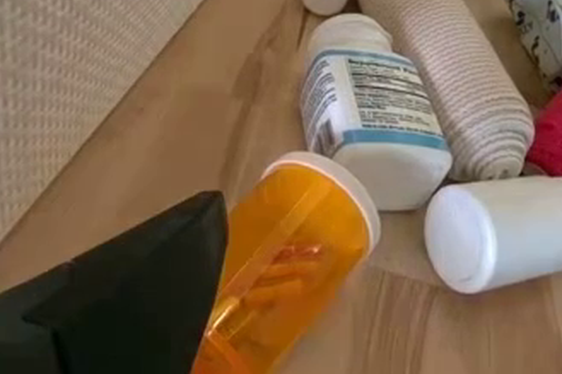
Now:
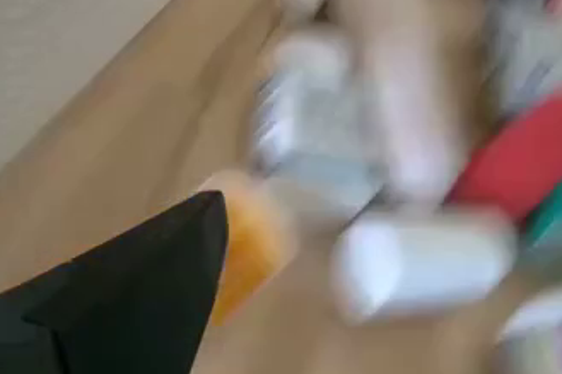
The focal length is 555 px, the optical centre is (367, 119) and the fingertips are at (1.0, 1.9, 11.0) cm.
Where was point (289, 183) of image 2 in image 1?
[356, 164]
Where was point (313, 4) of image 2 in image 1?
out of view
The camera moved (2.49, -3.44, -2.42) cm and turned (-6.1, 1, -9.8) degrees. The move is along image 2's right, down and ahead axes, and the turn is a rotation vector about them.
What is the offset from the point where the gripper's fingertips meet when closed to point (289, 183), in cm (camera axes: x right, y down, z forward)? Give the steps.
Same point in image 1: (356, 164)
Lens distortion: small
With the camera's turn undone = (356, 164) rotated by (6.1, -1, 9.8) degrees = (344, 102)
Shift in y = 102 - 183 = -81 px
Pixels from centre = 102 - 119 = -17 px
Depth = (focal length * move down - pixels from centre * move ahead) / shift = (555 * (-3.44) - (-17) * (-2.42)) / (-81) = (-1909.2 - 41.14) / (-81) = -1950.34 / (-81) = 24.1 cm
Right of the camera = (x - centre x) * depth / focal length = (289 - 367) * 24.1 / 555 = -3.4 cm
Down from the camera = (y - centre y) * depth / focal length = (183 - 119) * 24.1 / 555 = 2.8 cm
From the fingertips = (right, down, depth) - fingertips = (-3.4, 2.8, 24.1) - (1.0, 1.9, 11.0) = (-4.4, 0.9, 13.1) cm
Between the fingers? no
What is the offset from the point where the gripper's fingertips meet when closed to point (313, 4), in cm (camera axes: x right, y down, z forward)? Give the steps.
Same point in image 1: out of view, so can't triangulate
Depth ~ 32.0 cm
Right of the camera = (x - centre x) * depth / focal length = (313 - 367) * 32.0 / 555 = -3.1 cm
Down from the camera = (y - centre y) * depth / focal length = (4 - 119) * 32.0 / 555 = -6.6 cm
From the fingertips = (right, down, depth) - fingertips = (-3.1, -6.6, 32.0) - (1.0, 1.9, 11.0) = (-4.1, -8.5, 21.0) cm
Between the fingers? no
